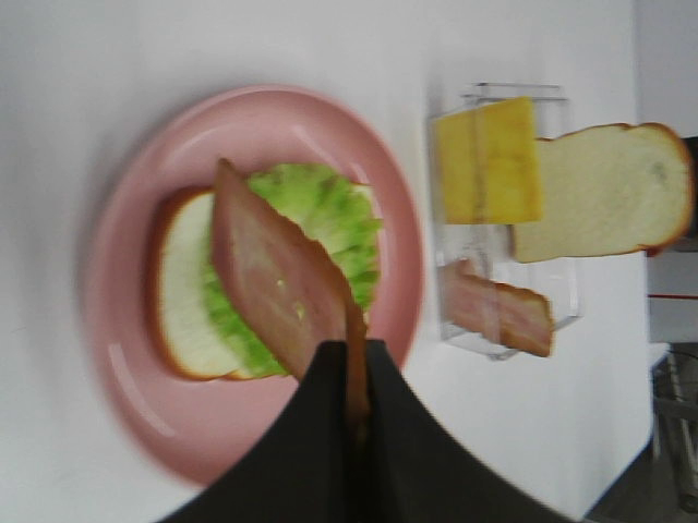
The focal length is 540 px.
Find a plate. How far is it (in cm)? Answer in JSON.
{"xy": [197, 425], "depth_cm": 27.4}
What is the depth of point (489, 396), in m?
0.463
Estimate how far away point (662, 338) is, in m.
1.960
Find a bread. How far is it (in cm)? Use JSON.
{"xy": [616, 180], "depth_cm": 41.2}
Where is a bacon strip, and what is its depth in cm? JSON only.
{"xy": [509, 315], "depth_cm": 36.4}
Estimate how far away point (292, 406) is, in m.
0.089
